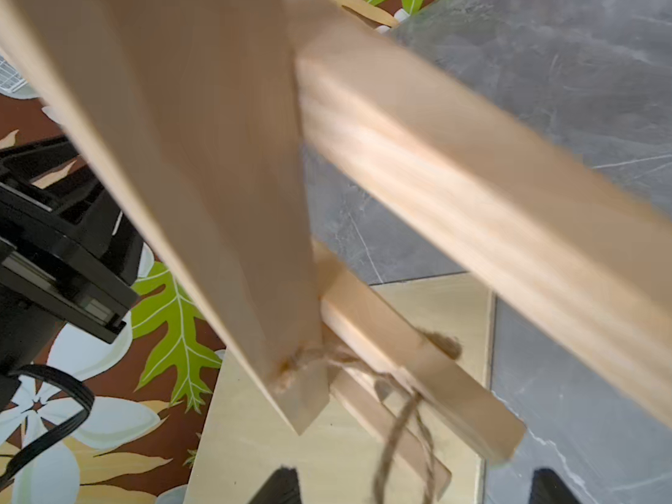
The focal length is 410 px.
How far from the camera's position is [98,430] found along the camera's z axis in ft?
1.973

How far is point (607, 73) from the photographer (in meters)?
0.315

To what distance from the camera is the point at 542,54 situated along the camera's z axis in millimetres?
378

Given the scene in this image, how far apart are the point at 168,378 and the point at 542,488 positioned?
0.654 meters

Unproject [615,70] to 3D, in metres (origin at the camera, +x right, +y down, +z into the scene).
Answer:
(0.235, -0.143, 0.309)

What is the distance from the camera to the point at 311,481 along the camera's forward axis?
42.1 centimetres

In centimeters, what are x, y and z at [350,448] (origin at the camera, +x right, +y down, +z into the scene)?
(1.7, 17.3, 39.3)

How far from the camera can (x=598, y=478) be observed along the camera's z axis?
0.228m

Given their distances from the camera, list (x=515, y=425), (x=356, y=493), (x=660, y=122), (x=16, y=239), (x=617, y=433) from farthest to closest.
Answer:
(x=356, y=493) → (x=660, y=122) → (x=617, y=433) → (x=16, y=239) → (x=515, y=425)

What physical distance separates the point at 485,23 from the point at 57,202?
451 millimetres

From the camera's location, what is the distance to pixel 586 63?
335 mm

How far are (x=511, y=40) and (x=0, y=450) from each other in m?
0.713

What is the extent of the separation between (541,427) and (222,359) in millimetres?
546

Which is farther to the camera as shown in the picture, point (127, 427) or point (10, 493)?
point (127, 427)

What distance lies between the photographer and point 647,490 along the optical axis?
8.12 inches

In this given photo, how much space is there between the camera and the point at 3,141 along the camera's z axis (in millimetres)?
571

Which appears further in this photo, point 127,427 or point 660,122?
point 127,427

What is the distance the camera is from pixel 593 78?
1.062 ft

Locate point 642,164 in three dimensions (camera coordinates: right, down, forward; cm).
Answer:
(22.6, -6.1, 26.7)

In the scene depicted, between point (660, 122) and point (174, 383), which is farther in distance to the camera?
point (174, 383)

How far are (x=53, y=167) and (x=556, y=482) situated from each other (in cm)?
24.9

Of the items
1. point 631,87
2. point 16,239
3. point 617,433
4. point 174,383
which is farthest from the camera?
point 174,383

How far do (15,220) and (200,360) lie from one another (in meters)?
0.517
